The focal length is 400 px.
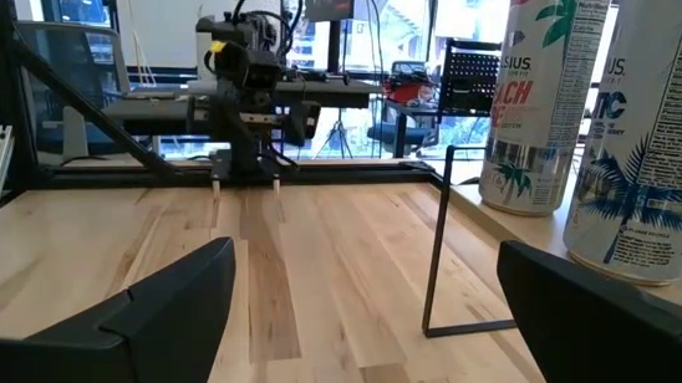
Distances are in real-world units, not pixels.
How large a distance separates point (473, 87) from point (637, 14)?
2.517m

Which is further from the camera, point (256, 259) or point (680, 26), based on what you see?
point (256, 259)

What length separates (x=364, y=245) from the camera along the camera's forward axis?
55.3 centimetres

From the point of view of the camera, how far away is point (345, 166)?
85.9 cm

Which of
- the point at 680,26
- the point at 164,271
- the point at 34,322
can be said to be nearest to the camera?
the point at 164,271

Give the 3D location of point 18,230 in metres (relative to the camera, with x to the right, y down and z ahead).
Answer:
(-0.436, 0.053, 0.537)

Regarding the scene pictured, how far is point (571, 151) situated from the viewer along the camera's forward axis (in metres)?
0.264

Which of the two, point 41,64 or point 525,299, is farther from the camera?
point 41,64

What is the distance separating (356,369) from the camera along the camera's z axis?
0.332 m

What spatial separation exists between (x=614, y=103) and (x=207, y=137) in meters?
0.474

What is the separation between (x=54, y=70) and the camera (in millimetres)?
642

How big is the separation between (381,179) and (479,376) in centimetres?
51.6

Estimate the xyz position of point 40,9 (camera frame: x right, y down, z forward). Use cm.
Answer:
(-234.1, -141.9, 307.1)

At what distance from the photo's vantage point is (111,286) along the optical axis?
423 mm

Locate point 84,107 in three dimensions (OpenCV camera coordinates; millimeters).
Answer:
(-426, -139, 658)

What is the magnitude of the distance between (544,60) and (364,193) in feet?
1.726

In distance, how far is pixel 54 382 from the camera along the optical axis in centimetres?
4.5

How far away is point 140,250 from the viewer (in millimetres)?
502

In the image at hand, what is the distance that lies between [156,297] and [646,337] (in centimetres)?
8.2

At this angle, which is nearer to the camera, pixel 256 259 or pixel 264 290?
pixel 264 290

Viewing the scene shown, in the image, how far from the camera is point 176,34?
10.481ft

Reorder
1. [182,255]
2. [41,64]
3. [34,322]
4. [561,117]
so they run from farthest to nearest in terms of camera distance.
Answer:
[41,64] > [182,255] > [34,322] > [561,117]

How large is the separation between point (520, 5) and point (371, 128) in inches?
127.58
